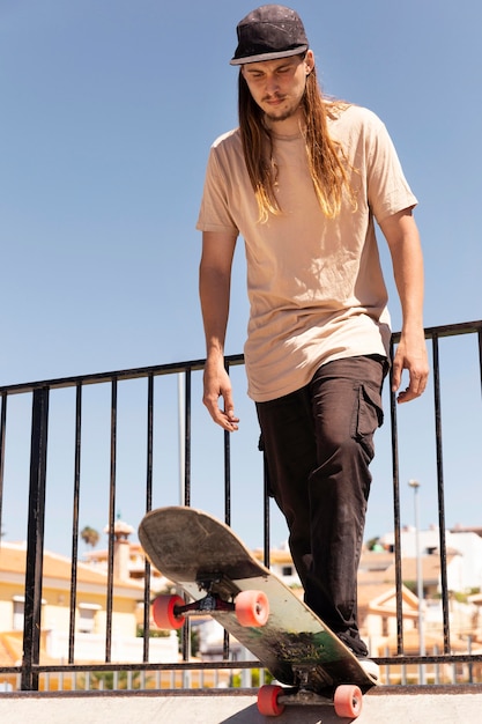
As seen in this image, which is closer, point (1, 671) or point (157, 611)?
point (157, 611)

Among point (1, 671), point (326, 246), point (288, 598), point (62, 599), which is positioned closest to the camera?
point (288, 598)

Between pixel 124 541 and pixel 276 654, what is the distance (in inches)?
2683

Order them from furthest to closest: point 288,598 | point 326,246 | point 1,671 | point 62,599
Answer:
point 62,599 → point 1,671 → point 326,246 → point 288,598

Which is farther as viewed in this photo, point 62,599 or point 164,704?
point 62,599

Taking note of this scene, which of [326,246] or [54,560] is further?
[54,560]

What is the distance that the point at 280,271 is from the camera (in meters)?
2.86

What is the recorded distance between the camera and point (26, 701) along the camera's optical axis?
3379 millimetres

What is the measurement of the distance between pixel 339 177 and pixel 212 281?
59 centimetres

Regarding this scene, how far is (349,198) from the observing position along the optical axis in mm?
2859

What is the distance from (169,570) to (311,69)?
61.6 inches

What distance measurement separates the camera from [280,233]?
288cm

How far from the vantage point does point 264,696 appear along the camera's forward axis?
2.60 meters

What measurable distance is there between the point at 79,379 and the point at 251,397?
148 cm

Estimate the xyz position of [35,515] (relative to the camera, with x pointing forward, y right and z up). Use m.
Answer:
(3.99, -0.88, -0.66)

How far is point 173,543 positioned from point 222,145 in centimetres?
138

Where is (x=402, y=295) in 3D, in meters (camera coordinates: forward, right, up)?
(2.84, 0.49, 0.20)

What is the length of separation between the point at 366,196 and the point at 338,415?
0.76 metres

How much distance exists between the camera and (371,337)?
2766mm

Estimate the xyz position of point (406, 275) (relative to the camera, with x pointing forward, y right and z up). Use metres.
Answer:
(2.84, 0.51, 0.26)

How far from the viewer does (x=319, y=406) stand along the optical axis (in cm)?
263

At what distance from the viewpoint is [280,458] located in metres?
2.82

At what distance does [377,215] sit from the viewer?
291cm
